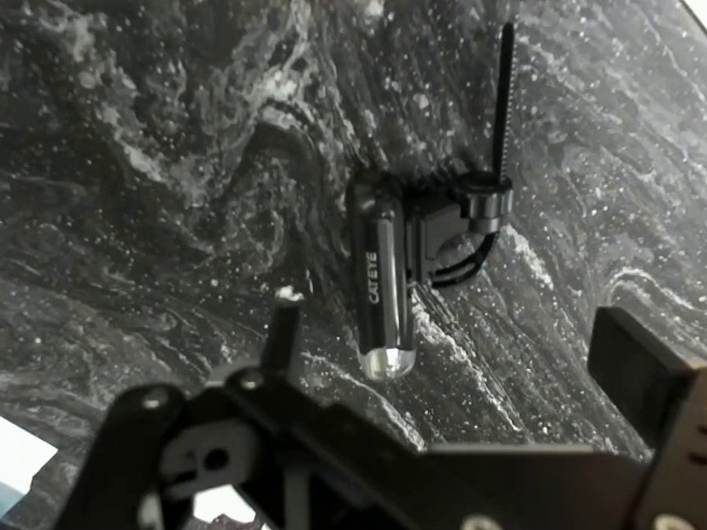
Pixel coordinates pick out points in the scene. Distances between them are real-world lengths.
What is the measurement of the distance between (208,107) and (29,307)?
0.142 metres

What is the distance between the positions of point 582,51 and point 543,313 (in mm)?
109

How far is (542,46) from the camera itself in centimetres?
18.3

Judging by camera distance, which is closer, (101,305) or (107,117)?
(107,117)

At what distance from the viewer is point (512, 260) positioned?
22.7 centimetres

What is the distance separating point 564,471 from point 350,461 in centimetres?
3.7

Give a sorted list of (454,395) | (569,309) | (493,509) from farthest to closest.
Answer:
(454,395) > (569,309) > (493,509)

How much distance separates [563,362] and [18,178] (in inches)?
9.94

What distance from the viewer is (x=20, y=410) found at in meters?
0.298

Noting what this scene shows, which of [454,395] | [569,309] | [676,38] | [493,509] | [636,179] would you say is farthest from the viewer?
[454,395]

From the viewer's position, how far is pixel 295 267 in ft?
0.777

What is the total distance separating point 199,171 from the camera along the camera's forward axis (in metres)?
0.216

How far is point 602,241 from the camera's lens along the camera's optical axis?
0.716ft

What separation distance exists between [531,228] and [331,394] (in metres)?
0.129

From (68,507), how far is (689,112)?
0.213 meters

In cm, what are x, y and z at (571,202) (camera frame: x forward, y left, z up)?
(21.1, -8.4, 2.4)

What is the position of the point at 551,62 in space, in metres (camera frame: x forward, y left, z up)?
(0.185, -0.067, 0.069)

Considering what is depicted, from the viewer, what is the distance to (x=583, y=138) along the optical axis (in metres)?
0.198

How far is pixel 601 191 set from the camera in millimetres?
208

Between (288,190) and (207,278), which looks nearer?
(288,190)

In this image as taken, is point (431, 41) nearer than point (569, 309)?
Yes

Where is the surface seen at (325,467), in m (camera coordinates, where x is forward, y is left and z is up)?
(0.086, 0.005, -0.032)

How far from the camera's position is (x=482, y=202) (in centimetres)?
18.9
